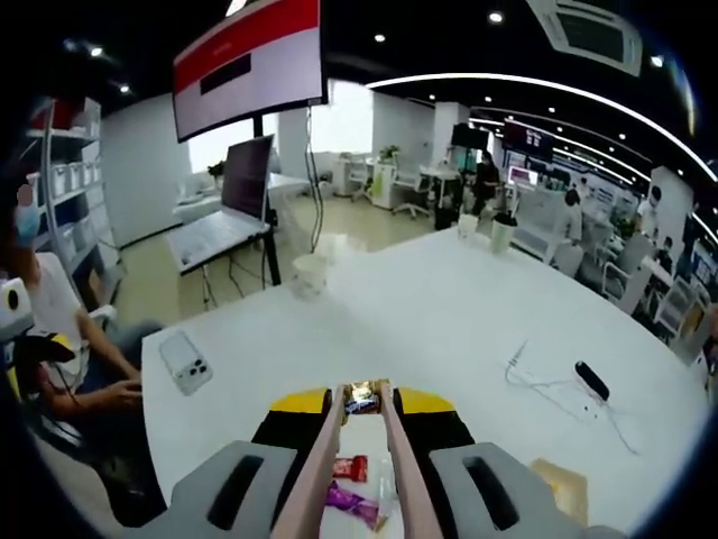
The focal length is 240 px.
How far back from the lens is the white table located at (449, 303)?
The white table located at (449, 303) has a depth from the camera of 0.512 m.
What's the depth of the spot at pixel (386, 138) in this frame?
As far as I can tell, the spot at pixel (386, 138) is 4.985 m from the camera.
Going by depth from the camera, is the spot at pixel (435, 464) the nearer one relative to the cup located at (307, 273)?
Yes
What depth does the camera see the spot at pixel (305, 235) at?
Looking through the camera, the spot at pixel (305, 235) is about 2.885 m away.
Please verify whether the lens is less than 0.9 m from the spot at pixel (300, 94).
Yes
Say the depth of the spot at pixel (337, 405).
From where the picture was taken, the spot at pixel (337, 405) is about 0.091 m away.
